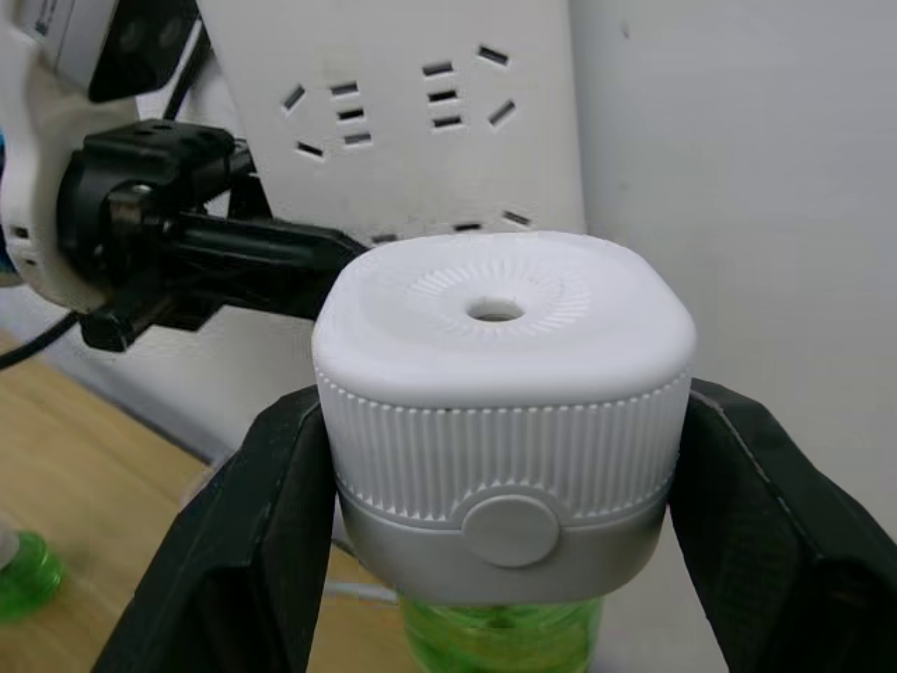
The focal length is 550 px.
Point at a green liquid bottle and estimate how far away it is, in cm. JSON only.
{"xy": [501, 634], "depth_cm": 8.8}
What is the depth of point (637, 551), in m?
0.079
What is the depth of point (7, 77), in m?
0.129
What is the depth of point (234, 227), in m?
0.143
